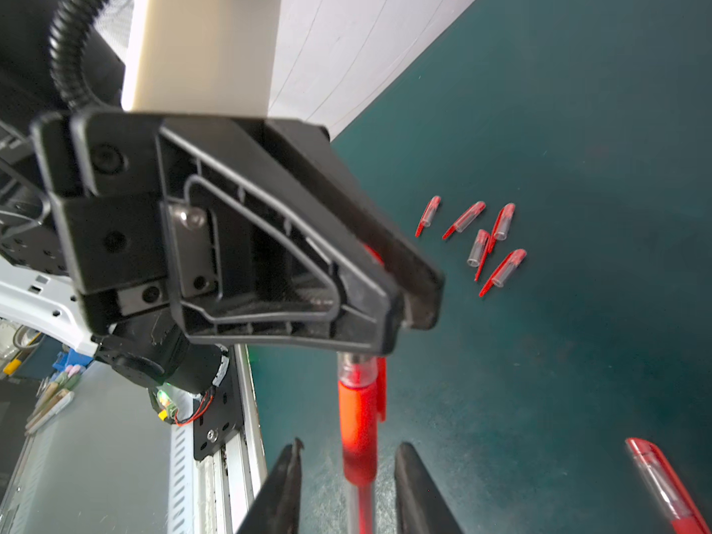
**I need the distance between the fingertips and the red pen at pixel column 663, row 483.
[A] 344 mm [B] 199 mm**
B

